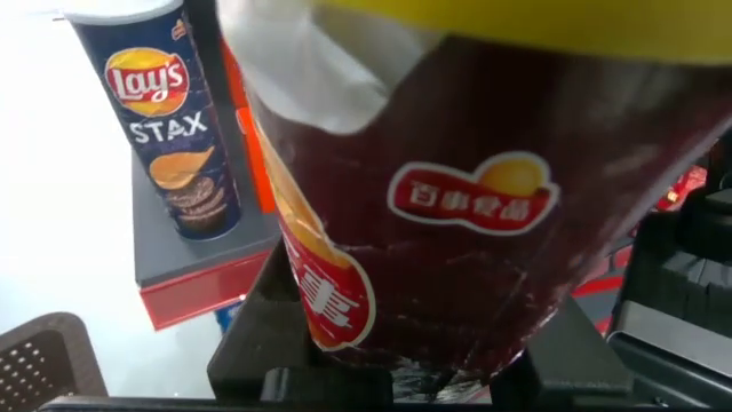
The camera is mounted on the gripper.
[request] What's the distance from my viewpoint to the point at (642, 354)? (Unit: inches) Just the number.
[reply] 14.9
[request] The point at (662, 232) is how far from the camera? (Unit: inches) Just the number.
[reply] 18.7
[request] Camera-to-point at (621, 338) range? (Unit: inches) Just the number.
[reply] 15.4
